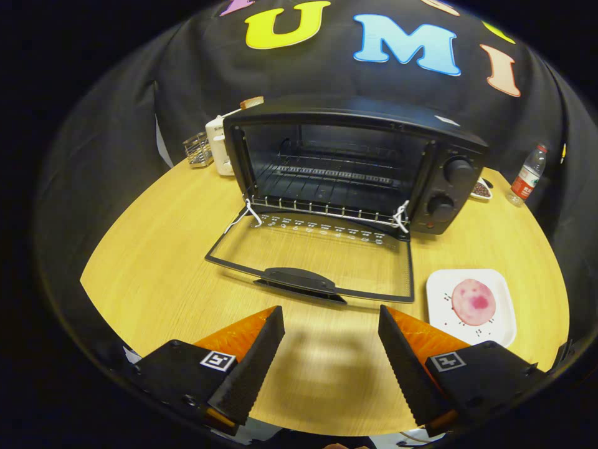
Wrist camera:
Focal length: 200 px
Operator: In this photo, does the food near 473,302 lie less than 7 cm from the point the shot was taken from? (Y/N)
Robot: N
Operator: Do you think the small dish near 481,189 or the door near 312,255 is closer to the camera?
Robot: Of the two, the small dish near 481,189 and the door near 312,255, the one nearest the camera is the door.
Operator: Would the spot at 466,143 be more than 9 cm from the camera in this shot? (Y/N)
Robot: Y
